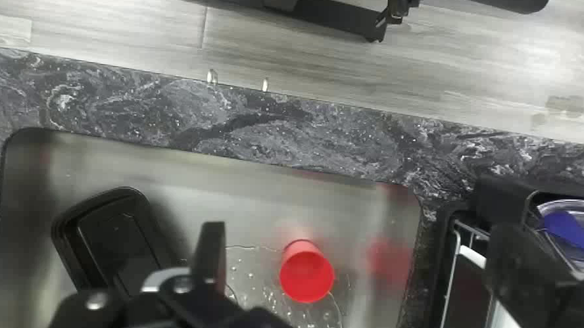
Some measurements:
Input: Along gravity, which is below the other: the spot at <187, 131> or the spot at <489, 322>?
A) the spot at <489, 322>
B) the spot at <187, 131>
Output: B
